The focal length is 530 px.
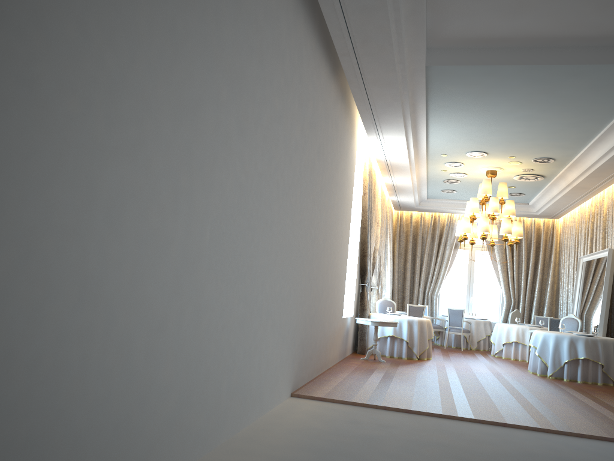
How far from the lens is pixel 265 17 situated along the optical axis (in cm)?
444

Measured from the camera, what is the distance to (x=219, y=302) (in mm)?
3871

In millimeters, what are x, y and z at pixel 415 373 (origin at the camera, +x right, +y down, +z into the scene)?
(1795, 2371, 8817)

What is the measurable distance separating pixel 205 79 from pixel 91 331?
1.77 metres

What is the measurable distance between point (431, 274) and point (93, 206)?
1530 cm

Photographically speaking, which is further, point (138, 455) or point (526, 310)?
point (526, 310)

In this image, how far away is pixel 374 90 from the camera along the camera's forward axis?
24.5 feet

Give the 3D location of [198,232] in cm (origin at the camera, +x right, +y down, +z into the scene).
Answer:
(-70, 1, 345)

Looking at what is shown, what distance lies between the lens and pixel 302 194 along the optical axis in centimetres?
608

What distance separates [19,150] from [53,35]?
484 mm

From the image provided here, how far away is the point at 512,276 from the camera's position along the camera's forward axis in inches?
639

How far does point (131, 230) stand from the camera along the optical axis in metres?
2.67

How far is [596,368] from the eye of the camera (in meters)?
9.71

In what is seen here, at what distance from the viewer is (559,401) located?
731 centimetres

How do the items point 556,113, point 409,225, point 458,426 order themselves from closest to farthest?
point 458,426, point 556,113, point 409,225

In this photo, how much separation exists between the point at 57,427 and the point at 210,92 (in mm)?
2169

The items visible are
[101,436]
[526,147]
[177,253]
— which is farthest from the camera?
[526,147]

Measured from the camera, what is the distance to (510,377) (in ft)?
31.2

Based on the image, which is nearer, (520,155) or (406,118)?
(406,118)

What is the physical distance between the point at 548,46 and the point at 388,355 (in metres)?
6.52

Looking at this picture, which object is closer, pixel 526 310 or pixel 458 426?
pixel 458 426

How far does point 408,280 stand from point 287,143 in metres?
12.3

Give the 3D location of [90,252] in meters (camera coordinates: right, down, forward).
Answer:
(-0.96, 0.10, 2.37)
